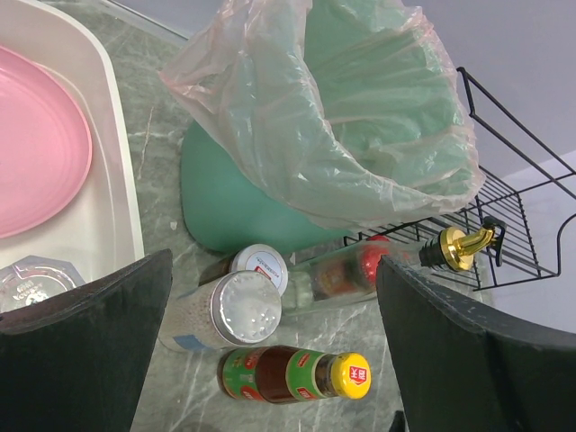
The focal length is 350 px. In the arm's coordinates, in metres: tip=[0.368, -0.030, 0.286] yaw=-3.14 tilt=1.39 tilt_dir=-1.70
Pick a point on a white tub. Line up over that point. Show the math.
White tub: pixel (94, 234)
Going straight down, the gripper lands at: (120, 334)
Error right in the image: about -0.048 m
Error up in the image: about 0.089 m
Image right, in the arm's axes = (cos(yaw), sin(yaw)) = (cos(-3.14), sin(-3.14)) = (-1.000, -0.002)
Image up, in the arm's axes = (-sin(yaw), cos(yaw)) = (0.002, -1.000)
Move = error right * image right + error up * image up = -0.048 * (-1.000, -0.002) + 0.089 * (0.002, -1.000) = (0.048, -0.089) m
New position = tip + move = (0.368, -0.030) + (0.048, -0.089) = (0.416, -0.119) m
Distance to move = sqrt(0.048^2 + (-0.089)^2) = 0.101 m
Lined up before the move (within 0.02 m)? 0.101 >= 0.02, so no
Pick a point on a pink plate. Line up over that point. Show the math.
Pink plate: pixel (45, 132)
Going straight down, the gripper lands at: (120, 334)
Error right in the image: about -0.118 m
Error up in the image: about 0.185 m
Image right, in the arm's axes = (cos(yaw), sin(yaw)) = (cos(-3.14), sin(-3.14)) = (-1.000, -0.002)
Image up, in the arm's axes = (-sin(yaw), cos(yaw)) = (0.002, -1.000)
Move = error right * image right + error up * image up = -0.118 * (-1.000, -0.002) + 0.185 * (0.002, -1.000) = (0.118, -0.185) m
New position = tip + move = (0.368, -0.030) + (0.118, -0.185) = (0.486, -0.215) m
Distance to move = sqrt(0.118^2 + (-0.185)^2) = 0.219 m
Lined up before the move (within 0.02 m)? 0.219 >= 0.02, so no
